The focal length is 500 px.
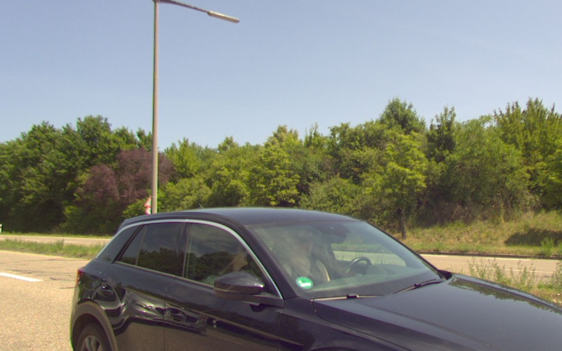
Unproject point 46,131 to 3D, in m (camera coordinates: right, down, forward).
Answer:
(-28.74, -5.25, 65.39)

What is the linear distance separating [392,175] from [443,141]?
19.7 feet

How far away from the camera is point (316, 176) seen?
3573 cm

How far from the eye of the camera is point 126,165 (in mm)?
49271

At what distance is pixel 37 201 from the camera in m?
61.7

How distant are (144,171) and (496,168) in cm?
3312

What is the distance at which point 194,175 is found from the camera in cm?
5027

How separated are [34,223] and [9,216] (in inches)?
435

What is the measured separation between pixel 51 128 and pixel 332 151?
43.5 metres

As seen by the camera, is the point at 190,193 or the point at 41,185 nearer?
the point at 190,193

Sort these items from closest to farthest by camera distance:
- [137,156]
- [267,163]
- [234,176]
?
[267,163] → [234,176] → [137,156]

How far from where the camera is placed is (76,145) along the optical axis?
2259 inches

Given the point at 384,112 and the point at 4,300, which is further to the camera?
the point at 384,112

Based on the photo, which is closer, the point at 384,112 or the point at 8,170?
the point at 384,112

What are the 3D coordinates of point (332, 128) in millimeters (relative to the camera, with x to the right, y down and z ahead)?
(4005, -3499, 38374)

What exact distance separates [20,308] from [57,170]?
174ft

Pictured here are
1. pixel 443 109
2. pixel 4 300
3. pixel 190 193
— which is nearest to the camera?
pixel 4 300

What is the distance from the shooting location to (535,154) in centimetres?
2805

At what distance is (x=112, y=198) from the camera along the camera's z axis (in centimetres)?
4758

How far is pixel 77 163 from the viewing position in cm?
5746

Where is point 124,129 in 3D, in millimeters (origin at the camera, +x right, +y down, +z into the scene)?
(-15849, -4536, 53098)

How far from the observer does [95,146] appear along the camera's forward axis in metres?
58.6

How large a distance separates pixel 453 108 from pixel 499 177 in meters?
5.36
